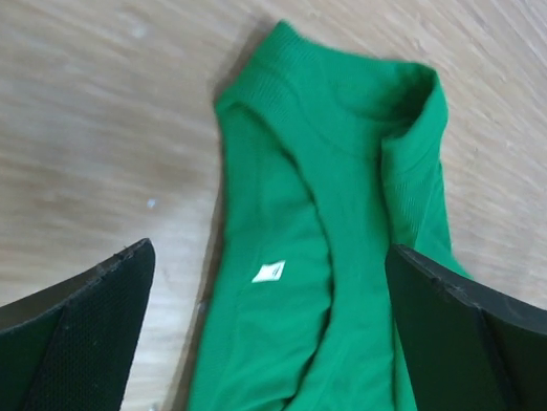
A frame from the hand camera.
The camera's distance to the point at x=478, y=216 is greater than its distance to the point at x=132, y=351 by nine inches.
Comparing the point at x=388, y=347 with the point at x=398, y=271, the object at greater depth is the point at x=388, y=347.
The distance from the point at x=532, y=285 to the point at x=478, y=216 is seven inches.
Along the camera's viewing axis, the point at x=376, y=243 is eleven inches out.
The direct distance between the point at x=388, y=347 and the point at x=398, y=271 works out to eight inches.
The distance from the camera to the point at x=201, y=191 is eight inches.
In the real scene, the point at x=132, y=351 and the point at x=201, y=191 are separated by three inches, point to point.
